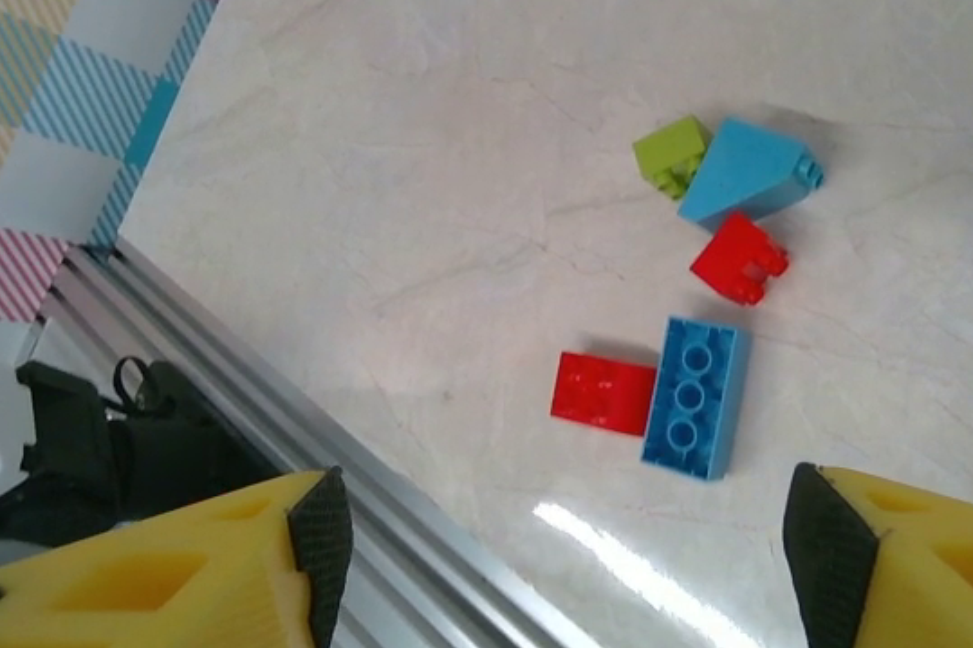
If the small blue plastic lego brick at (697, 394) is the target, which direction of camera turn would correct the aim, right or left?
right
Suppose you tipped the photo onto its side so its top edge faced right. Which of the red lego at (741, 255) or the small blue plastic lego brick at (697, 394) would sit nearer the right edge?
the red lego
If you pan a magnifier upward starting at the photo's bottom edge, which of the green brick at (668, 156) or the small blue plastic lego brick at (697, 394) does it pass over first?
the small blue plastic lego brick
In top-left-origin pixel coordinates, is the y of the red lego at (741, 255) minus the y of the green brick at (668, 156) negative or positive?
positive
